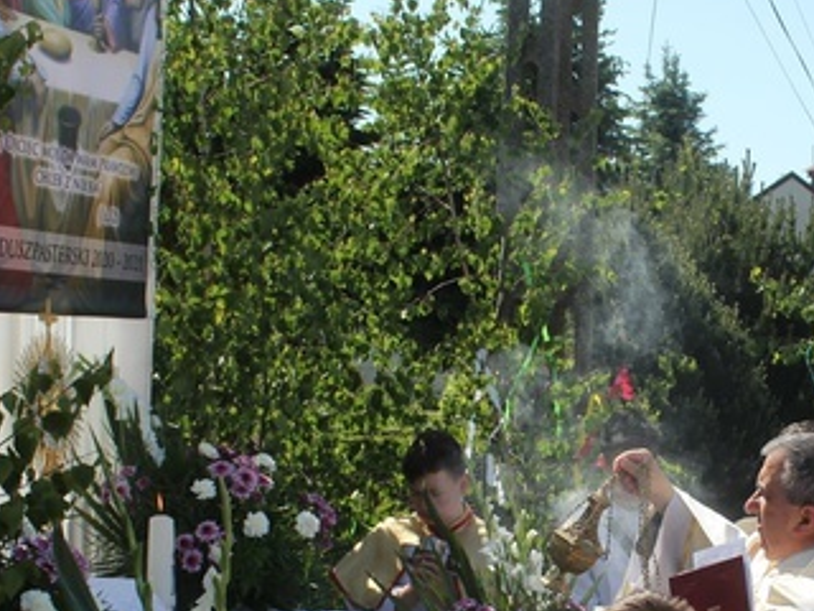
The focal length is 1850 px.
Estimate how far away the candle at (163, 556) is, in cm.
518.8
